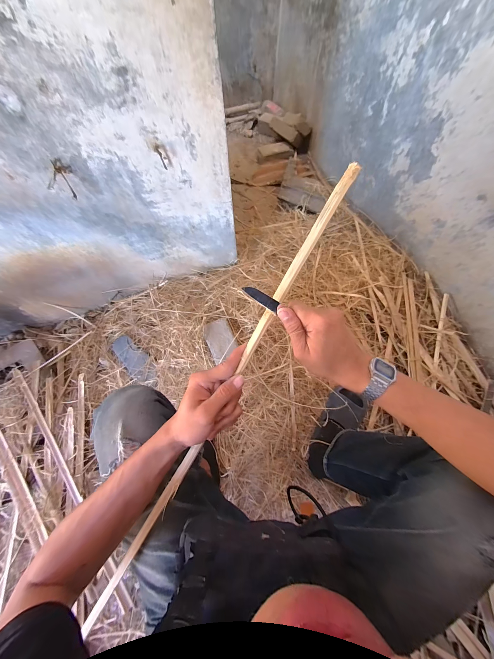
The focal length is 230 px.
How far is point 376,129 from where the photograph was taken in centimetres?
97.6

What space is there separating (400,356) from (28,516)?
1.278 meters

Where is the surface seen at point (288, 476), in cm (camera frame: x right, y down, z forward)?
(13.1, 46.5, 74.1)

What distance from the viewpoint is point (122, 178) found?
638 millimetres

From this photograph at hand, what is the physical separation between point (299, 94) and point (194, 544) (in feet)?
6.804

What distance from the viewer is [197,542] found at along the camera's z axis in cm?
32.4

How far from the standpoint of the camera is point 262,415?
2.596 feet

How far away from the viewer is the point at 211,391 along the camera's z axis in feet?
1.024

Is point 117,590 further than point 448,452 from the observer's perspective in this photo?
Yes

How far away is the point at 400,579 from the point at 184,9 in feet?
3.284

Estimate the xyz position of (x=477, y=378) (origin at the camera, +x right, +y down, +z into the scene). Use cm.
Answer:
(76.5, 16.4, 77.3)

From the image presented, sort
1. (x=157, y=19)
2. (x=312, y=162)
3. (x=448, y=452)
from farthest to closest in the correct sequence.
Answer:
(x=312, y=162)
(x=157, y=19)
(x=448, y=452)

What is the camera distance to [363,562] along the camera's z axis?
0.349 meters

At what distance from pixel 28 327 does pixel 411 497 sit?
4.594 feet

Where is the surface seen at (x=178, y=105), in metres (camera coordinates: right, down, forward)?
(-0.162, -0.525, 0.548)

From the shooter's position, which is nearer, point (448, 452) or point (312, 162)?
point (448, 452)

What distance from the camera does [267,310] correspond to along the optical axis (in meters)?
0.321

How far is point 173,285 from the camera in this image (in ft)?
3.403

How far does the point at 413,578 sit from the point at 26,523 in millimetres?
989

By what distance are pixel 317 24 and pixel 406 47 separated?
0.648 meters

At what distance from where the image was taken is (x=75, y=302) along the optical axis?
98.1 cm

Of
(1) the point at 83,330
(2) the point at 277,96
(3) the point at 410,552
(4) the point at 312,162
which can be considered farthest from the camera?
(2) the point at 277,96

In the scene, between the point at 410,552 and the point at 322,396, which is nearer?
the point at 410,552
